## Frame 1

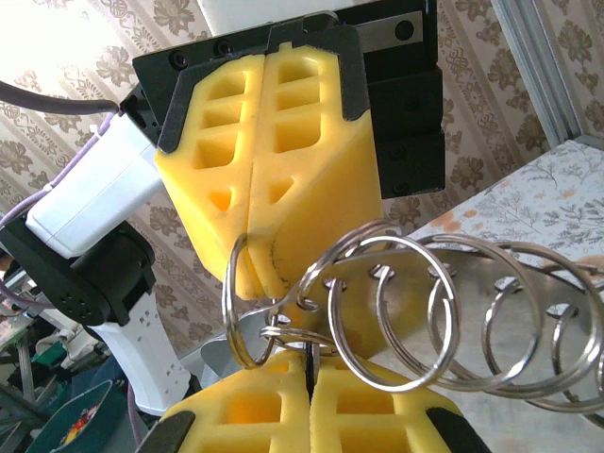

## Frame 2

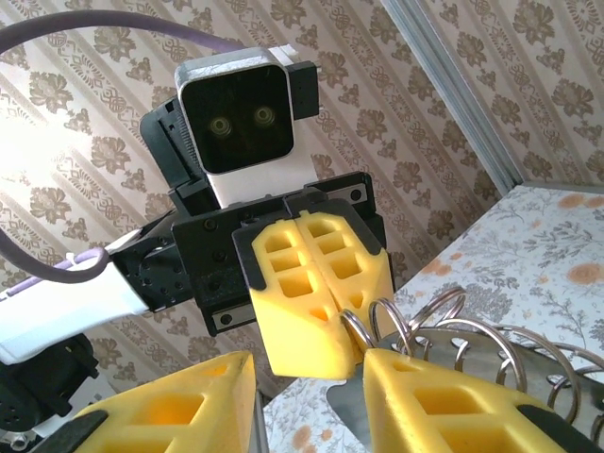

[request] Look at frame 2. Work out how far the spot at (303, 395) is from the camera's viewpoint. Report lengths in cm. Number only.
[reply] 69.9
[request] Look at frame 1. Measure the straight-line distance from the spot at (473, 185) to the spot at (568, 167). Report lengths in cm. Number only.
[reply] 17.9
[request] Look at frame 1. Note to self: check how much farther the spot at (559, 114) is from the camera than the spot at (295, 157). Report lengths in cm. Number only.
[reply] 58.6
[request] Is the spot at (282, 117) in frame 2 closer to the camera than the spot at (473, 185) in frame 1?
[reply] Yes
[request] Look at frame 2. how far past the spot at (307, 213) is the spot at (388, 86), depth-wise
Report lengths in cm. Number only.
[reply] 59.1
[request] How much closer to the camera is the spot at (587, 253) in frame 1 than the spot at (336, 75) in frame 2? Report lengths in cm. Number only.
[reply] 27.1
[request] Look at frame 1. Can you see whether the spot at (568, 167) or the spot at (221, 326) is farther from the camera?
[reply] spot at (221, 326)
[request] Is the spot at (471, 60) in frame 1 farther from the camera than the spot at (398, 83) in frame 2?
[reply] No
